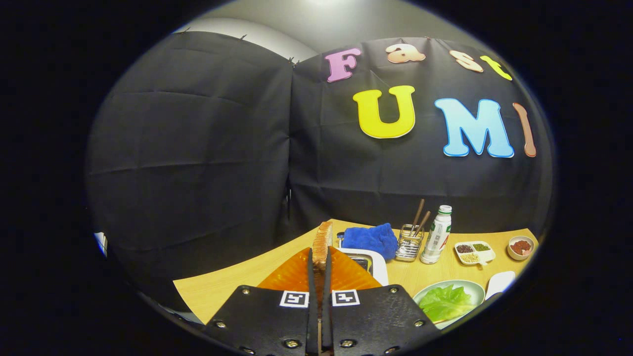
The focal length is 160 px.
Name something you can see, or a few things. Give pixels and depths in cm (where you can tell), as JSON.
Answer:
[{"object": "white bottle", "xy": [436, 234], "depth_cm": 34.3}, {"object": "small bowl", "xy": [520, 247]}, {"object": "divided white dish", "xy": [475, 252]}, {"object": "orange ridged plate", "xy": [296, 274], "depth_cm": 9.3}, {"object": "wooden table", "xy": [232, 284], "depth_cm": 28.7}, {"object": "pale green tray", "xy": [475, 289]}]

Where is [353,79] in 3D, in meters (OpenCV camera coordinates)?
(0.186, -0.704, 0.748)

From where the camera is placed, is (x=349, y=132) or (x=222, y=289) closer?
(x=222, y=289)

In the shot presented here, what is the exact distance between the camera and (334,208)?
2.904ft

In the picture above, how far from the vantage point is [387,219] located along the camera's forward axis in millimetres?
700

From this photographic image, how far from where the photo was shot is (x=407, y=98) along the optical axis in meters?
0.584

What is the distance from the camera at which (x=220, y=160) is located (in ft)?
2.278

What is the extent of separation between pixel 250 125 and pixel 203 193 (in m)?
0.501

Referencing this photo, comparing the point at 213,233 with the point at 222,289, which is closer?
the point at 222,289

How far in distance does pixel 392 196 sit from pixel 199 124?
995 millimetres

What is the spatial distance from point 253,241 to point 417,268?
866mm

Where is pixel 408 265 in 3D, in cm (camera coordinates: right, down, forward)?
(26.1, 28.0, 37.6)

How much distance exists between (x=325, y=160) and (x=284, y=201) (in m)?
0.435

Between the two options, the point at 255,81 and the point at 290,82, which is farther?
the point at 290,82

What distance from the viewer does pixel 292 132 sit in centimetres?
104.8

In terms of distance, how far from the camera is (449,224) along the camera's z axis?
0.326 m

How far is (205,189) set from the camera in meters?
0.634

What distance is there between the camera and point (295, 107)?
1013 millimetres
